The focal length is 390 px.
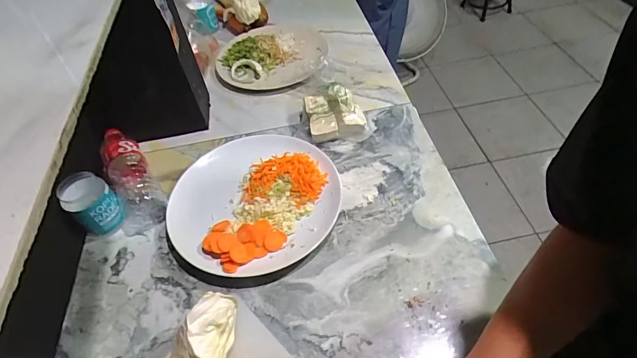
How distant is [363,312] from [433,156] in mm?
292

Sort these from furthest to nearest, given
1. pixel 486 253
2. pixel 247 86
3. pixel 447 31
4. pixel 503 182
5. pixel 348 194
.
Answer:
pixel 447 31 > pixel 503 182 > pixel 247 86 > pixel 348 194 > pixel 486 253

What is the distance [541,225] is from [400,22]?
924 mm

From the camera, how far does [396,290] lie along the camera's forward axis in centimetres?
51.2

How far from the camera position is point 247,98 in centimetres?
77.2

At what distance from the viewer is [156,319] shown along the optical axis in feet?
1.681

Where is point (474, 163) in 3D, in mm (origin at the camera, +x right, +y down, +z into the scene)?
(692, -71, 1714)

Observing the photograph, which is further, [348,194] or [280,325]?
[348,194]

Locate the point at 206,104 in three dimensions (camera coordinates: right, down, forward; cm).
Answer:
(-22.2, -14.9, 76.6)

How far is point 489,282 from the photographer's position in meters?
0.507

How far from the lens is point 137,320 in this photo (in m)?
0.513

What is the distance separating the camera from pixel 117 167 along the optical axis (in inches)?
26.23

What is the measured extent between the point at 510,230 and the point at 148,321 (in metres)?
1.354

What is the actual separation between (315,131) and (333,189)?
0.124 m

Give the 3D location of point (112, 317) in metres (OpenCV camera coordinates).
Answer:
(-0.276, 0.186, 0.517)

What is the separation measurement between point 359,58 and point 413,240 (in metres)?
0.456

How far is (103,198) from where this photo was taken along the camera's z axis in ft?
1.857

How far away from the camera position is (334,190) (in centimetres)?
60.9

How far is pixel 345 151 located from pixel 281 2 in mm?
630

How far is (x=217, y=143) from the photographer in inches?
28.25

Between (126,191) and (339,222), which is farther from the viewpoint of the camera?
(126,191)

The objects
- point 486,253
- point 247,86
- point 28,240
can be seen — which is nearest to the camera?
point 28,240

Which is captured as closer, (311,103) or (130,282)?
(130,282)
